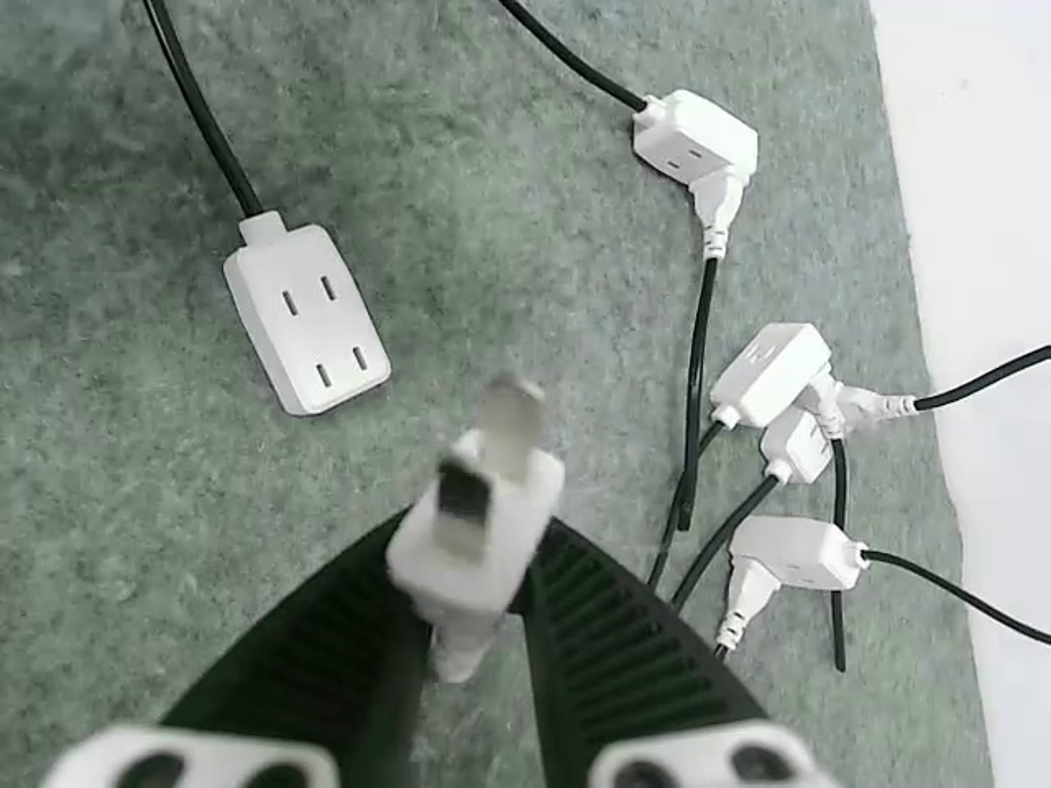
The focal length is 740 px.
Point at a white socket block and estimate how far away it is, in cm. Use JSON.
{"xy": [309, 319], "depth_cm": 20.9}
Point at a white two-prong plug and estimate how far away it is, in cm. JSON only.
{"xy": [483, 503], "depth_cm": 11.1}
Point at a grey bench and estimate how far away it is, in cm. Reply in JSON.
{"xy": [132, 493], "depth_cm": 20.0}
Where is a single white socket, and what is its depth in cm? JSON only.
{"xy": [697, 138], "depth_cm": 29.3}
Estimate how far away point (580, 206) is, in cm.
29.3
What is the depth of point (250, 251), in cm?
20.4
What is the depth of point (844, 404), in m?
0.340
